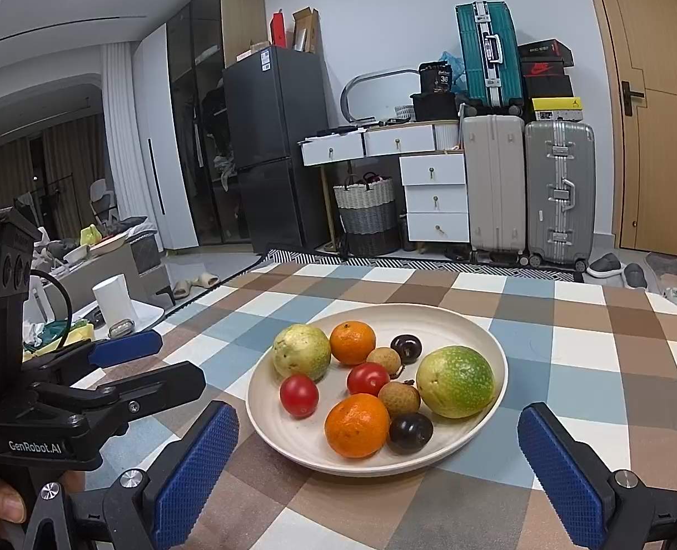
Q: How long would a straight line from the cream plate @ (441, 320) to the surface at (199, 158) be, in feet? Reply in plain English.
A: Approximately 9.6 ft.
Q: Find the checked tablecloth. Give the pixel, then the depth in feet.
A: (613, 350), 0.8 ft
